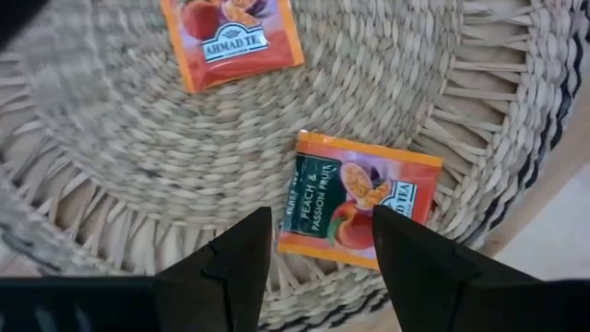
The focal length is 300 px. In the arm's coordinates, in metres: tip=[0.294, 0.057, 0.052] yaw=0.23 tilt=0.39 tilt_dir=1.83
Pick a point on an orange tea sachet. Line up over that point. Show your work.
Orange tea sachet: at (353, 175)
Where the gripper would land: (317, 209)
Error right in the image ≈ 0.018 m
Error up in the image ≈ 0.017 m
Image right, in the arm's axes = (cos(yaw), sin(yaw)) = (cos(0.23), sin(0.23)) = (0.974, 0.228)
Image up, in the arm's axes = (-sin(yaw), cos(yaw)) = (-0.228, 0.974)
Move = error right · image right + error up · image up = 0.018 · (0.974, 0.228) + 0.017 · (-0.228, 0.974) = (0.014, 0.021) m
New position = tip + move = (0.294, 0.057) + (0.014, 0.021) = (0.308, 0.078) m
Distance to move = √(0.014² + 0.021²) = 0.025 m
Already lined up (within 0.02 m)? 0.025 ≥ 0.02, so no
